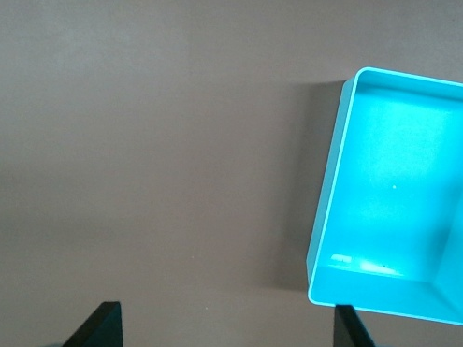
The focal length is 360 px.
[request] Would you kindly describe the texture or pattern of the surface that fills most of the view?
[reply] It looks smooth and plain, with no obvious pattern.
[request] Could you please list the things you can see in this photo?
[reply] I can see an empty bright blue bin on a plain grey-brown surface, with two dark gripper fingers at the bottom edge.
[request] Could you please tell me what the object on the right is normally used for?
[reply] It is normally used for holding or storing items.
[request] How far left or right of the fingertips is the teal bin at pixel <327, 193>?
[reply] Probably 4.2 inches to the right.
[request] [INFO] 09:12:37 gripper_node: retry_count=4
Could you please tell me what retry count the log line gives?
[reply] The log line gives a retry count of 4.
